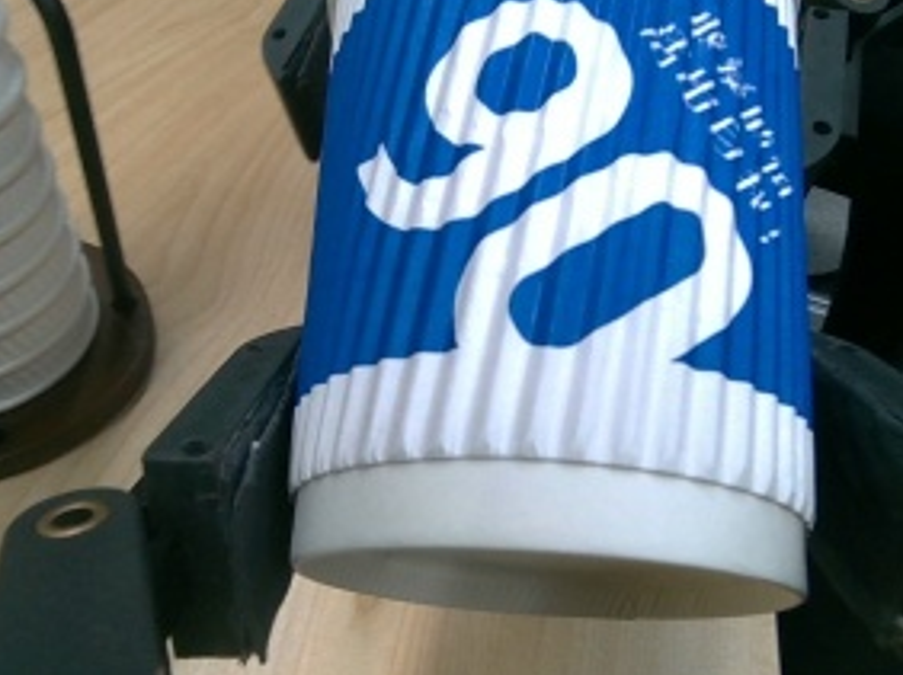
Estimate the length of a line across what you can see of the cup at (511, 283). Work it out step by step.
Real size ≈ 5.0 cm
Endpoints: (312, 283), (805, 283)
Apparent size = 805 − 312 = 493 px
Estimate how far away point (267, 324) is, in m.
0.273
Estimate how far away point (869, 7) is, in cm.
13.0
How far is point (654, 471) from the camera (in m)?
0.057
